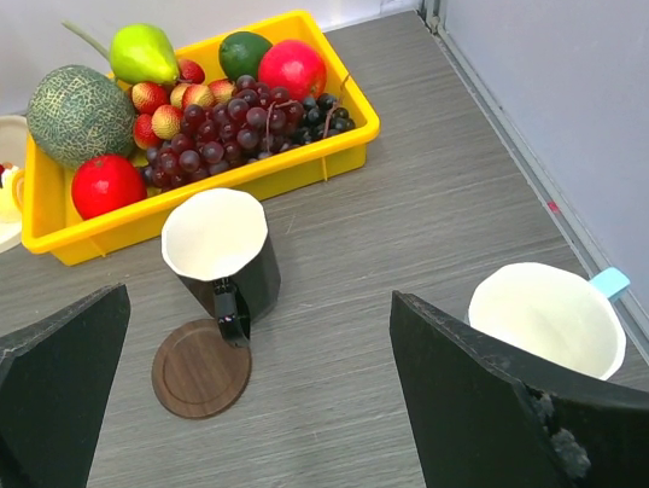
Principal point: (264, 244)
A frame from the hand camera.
What is the 3D position of the black mug relative to the camera, given as x, y, z in m with axes x right, y down, z forward?
-0.038, -0.004, 0.374
